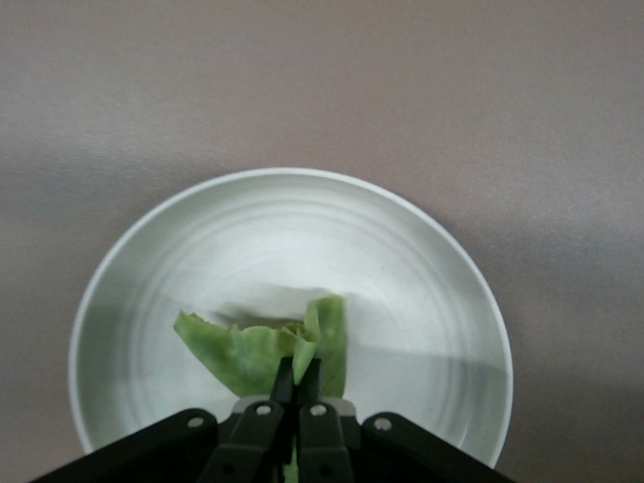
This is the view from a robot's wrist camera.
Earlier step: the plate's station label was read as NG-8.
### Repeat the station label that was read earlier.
NG-8

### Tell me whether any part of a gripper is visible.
Yes, a gripper is visible at the bottom of the photo.

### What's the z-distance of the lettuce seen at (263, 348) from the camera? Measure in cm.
It's about 16.2 centimetres away.

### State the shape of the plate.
The plate is round.

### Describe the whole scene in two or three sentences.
A black gripper reaches in from the bottom of the view and closes on a piece of green leaf that looks like lettuce or cabbage. The leaf is over a white plate, which rests on a plain greyish-brown surface.

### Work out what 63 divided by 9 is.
7

